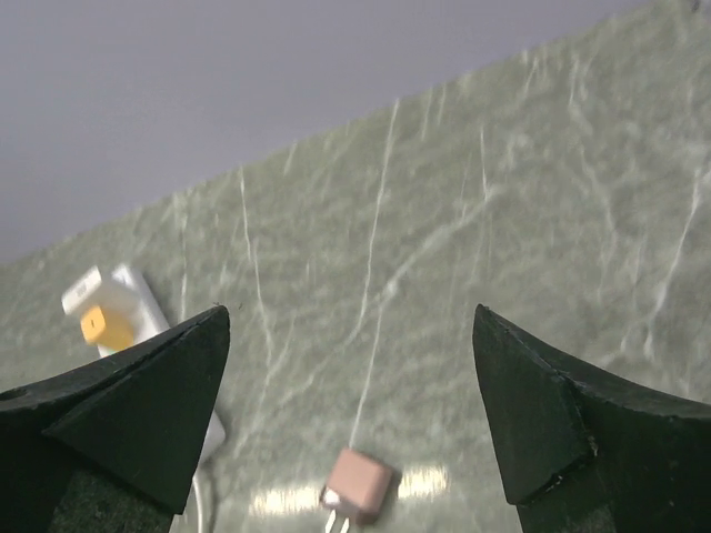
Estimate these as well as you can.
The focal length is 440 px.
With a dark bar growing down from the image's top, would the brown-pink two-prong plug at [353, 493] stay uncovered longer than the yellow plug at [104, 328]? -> yes
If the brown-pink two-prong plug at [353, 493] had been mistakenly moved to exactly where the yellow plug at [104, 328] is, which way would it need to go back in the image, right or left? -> right
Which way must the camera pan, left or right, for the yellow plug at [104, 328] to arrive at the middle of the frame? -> left
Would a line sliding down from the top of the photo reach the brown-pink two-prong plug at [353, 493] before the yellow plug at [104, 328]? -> no
